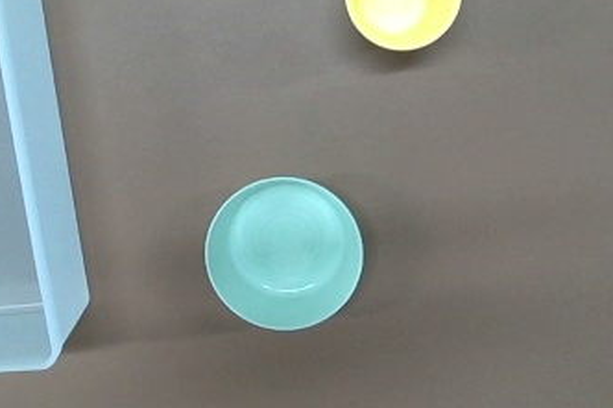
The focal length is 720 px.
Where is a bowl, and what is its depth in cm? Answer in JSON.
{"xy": [283, 246], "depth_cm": 58.3}
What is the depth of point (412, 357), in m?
0.60
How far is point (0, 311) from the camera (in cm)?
60.0
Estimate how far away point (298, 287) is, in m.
0.59
